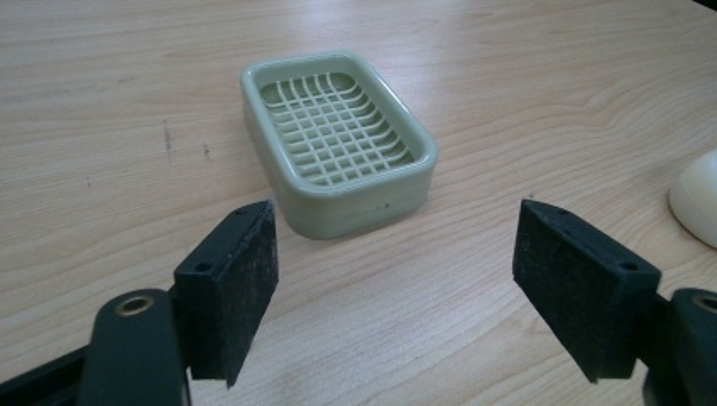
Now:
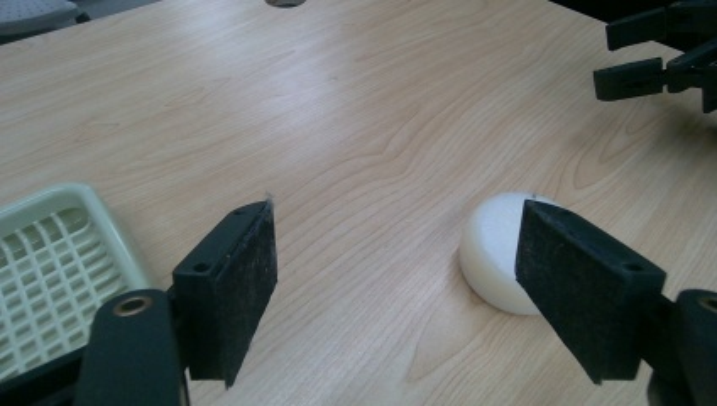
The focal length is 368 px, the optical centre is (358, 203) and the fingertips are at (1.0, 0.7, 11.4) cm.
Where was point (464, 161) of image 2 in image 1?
[663, 130]
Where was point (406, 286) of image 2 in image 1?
[615, 209]
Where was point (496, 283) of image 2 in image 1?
out of view
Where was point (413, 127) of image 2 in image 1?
[610, 94]
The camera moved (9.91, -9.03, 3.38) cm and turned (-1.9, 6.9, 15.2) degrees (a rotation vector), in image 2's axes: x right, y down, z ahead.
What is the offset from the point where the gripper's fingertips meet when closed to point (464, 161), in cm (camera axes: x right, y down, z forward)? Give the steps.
In image 1: (663, 130)
Lens distortion: small
Corrected for the turn = (663, 130) rotated by (1.9, -6.9, -15.2) degrees = (570, 57)
Shift in x = 570 - 464 = 106 px
Pixels from centre = 570 - 358 = 212 px
Depth = (focal length * move right - pixels from centre * move ahead) / shift = (368 * 9.91 - 212 * 3.38) / 106 = (3646.88 - 716.56) / 106 = 2930.32 / 106 = 27.6 cm
Right of the camera = (x - centre x) * depth / focal length = (464 - 358) * 27.6 / 368 = 8.0 cm
Down from the camera = (y - centre y) * depth / focal length = (161 - 203) * 27.6 / 368 = -3.1 cm
Offset = (right, down, depth) - fingertips = (8.0, -3.1, 27.6) - (1.0, 0.7, 11.4) = (7.0, -3.8, 16.2) cm
Would the fingertips close on that exact spot? no
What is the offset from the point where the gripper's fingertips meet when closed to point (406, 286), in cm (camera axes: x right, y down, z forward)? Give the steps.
In image 1: (615, 209)
Lens distortion: small
Corrected for the turn = (615, 209) rotated by (1.9, -6.9, -15.2) degrees = (547, 140)
Shift in y = 140 - 286 = -146 px
Pixels from centre = 140 - 203 = -63 px
Depth = (focal length * move down - pixels from centre * move ahead) / shift = (368 * (-9.03) - (-63) * 3.38) / (-146) = (-3323.04 - (-212.94)) / (-146) = -3110.1 / (-146) = 21.3 cm
Right of the camera = (x - centre x) * depth / focal length = (406 - 358) * 21.3 / 368 = 2.8 cm
Down from the camera = (y - centre y) * depth / focal length = (286 - 203) * 21.3 / 368 = 4.8 cm
Offset = (right, down, depth) - fingertips = (2.8, 4.8, 21.3) - (1.0, 0.7, 11.4) = (1.8, 4.1, 9.9) cm
Would the fingertips close on that exact spot? no
